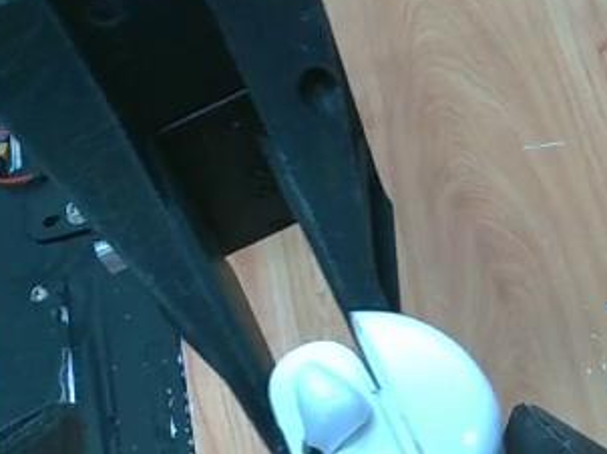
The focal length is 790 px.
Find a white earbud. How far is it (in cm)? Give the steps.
Location: (334, 408)
Opposite edges: (327, 369), (341, 446)
Size in the image = √((341 - 327)² + (446 - 369)²) = 78 px
True size ≈ 1.6 cm
Distance from the camera = focal length × true size / size in the image = 790 × 1.6 / 78 = 16.2 cm
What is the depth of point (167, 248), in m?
0.16
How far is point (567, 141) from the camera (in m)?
0.41
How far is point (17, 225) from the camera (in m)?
0.46
